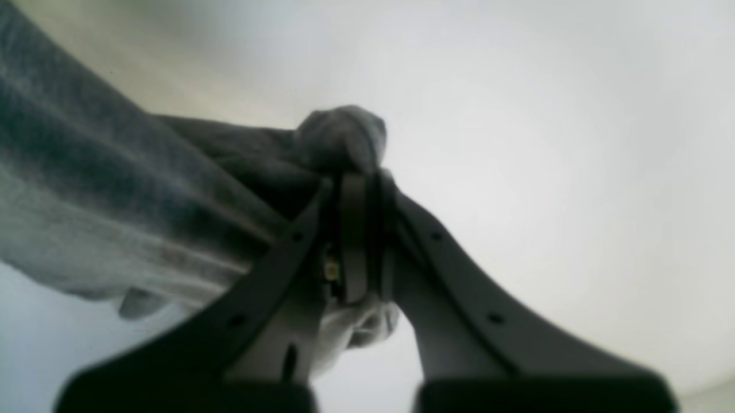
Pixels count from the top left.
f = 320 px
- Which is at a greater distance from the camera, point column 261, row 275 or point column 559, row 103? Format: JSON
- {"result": "point column 559, row 103"}
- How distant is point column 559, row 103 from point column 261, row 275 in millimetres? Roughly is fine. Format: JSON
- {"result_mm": 489}
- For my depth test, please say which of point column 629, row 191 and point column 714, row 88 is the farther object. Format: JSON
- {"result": "point column 629, row 191"}
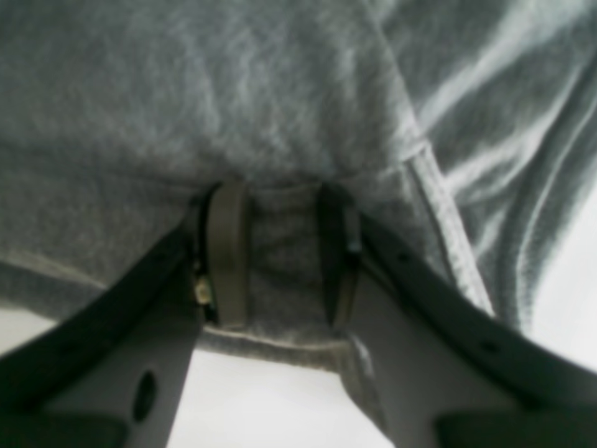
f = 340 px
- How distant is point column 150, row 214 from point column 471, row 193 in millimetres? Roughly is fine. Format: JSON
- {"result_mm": 110}
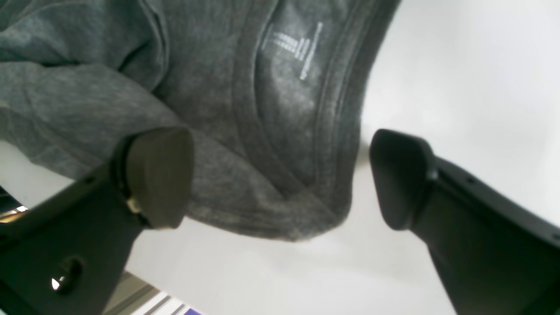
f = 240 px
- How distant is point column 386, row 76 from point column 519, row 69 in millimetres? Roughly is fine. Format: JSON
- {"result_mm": 53}
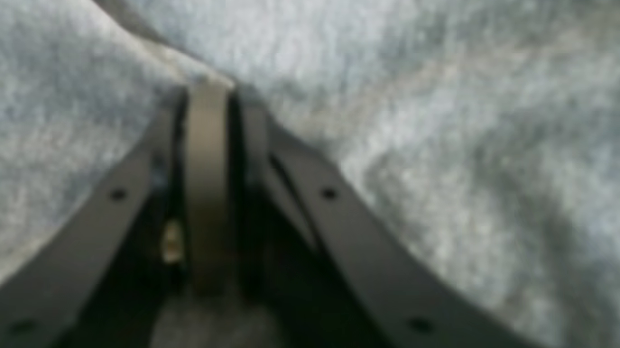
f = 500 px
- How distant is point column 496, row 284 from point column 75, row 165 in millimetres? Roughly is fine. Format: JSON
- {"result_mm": 95}
